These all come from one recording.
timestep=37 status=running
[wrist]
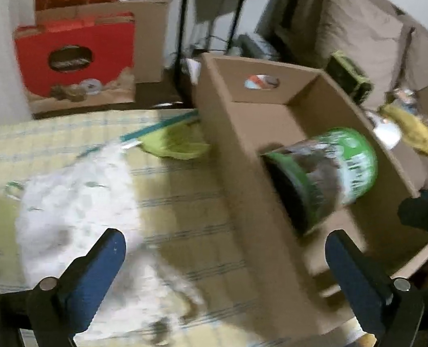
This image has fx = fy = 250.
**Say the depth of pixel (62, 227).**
178 millimeters

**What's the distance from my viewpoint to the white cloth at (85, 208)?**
187 millimeters

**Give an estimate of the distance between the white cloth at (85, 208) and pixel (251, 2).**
1101 millimeters

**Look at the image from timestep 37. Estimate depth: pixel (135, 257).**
195 millimeters

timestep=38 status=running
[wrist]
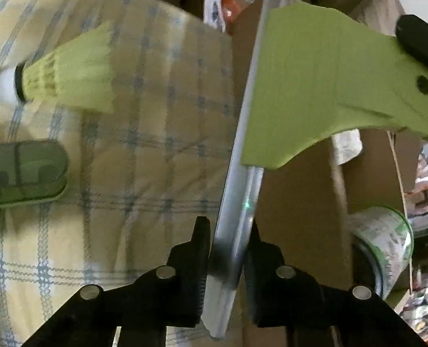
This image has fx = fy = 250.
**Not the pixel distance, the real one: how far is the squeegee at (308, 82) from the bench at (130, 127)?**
134 millimeters

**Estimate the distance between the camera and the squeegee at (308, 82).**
70 millimeters

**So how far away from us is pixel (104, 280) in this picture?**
131 millimeters

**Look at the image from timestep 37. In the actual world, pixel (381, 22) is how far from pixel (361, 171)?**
1013 millimeters

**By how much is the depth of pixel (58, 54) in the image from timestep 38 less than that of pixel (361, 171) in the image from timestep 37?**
134 millimeters

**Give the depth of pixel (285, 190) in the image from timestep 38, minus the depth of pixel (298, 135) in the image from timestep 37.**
-237 millimeters

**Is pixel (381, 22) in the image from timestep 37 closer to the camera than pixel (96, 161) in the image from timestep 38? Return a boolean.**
false

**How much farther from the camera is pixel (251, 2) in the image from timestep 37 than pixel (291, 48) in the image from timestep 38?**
840 millimeters

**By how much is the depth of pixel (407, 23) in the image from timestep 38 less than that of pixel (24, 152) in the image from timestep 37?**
230 millimeters

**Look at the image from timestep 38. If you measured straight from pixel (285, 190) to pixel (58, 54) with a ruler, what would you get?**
171 millimeters

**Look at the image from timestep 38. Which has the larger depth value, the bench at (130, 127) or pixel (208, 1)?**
pixel (208, 1)

